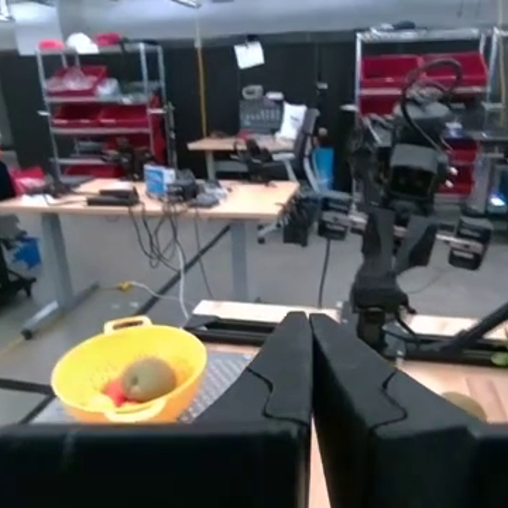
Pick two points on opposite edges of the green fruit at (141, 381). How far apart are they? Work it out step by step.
Physical size ≈ 5.6 cm
Edge pixels: (121, 388), (173, 370)
Apparent size = √((173 − 121)² + (388 − 370)²) = 55 px
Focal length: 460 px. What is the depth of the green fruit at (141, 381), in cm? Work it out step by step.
Distance = focal length × physical size ÷ apparent size = 460 × 5.6 ÷ 55 = 46.8 cm
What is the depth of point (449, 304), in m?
2.872
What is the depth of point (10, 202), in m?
2.413
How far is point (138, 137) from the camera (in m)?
4.873
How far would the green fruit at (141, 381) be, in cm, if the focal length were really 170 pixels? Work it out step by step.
Distance = focal length × physical size ÷ apparent size = 170 × 5.6 ÷ 55 = 17.3 cm
